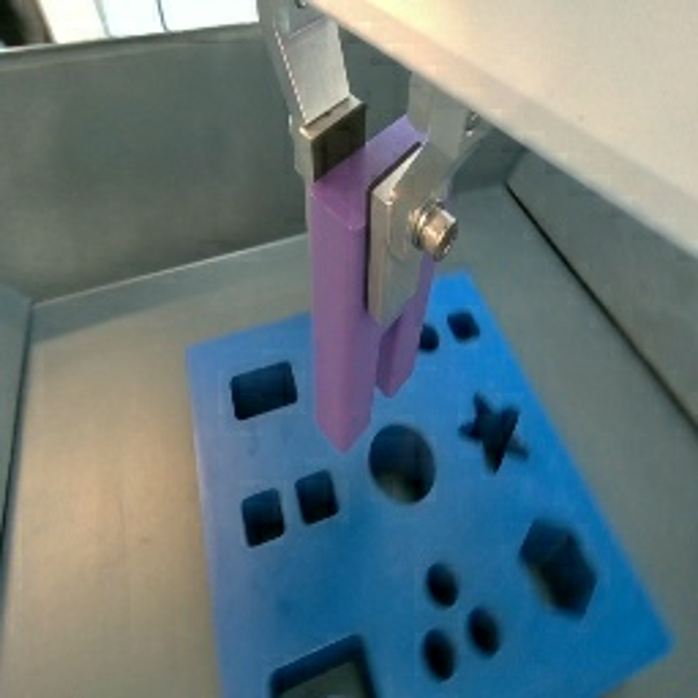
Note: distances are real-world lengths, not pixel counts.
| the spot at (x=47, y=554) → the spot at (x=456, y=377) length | 0.289 metres |
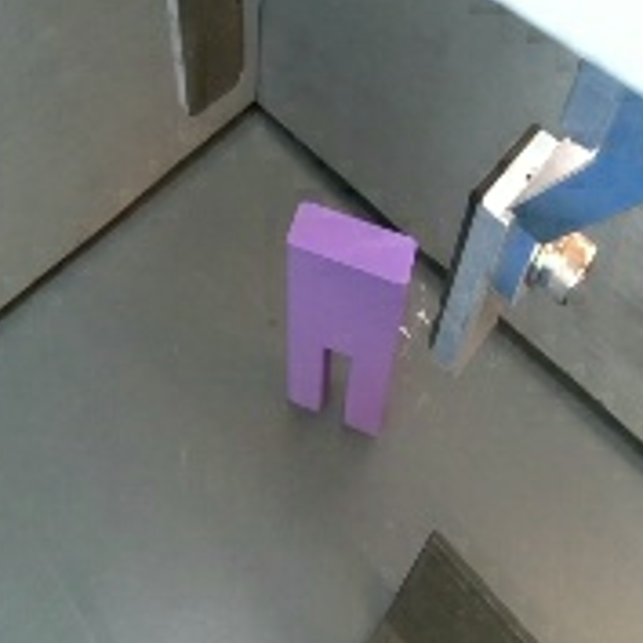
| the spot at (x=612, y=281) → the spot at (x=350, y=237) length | 0.162 metres |
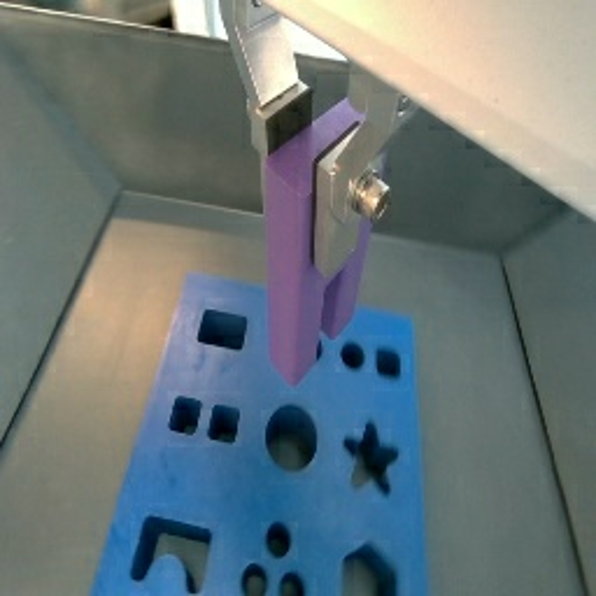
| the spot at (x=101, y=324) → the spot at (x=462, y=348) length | 0.396 metres |
